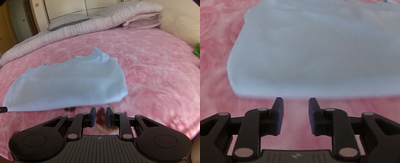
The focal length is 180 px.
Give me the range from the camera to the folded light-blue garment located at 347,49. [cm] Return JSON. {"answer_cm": 24.2}
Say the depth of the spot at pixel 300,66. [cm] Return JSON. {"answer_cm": 22.8}
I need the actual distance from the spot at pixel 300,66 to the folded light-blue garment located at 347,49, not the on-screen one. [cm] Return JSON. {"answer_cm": 7.2}
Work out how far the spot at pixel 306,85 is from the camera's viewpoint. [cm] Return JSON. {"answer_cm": 21.4}
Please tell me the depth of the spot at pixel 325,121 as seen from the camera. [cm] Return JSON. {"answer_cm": 10.4}
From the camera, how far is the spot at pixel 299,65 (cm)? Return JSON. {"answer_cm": 22.8}
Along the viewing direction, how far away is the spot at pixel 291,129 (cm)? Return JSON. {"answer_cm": 20.5}
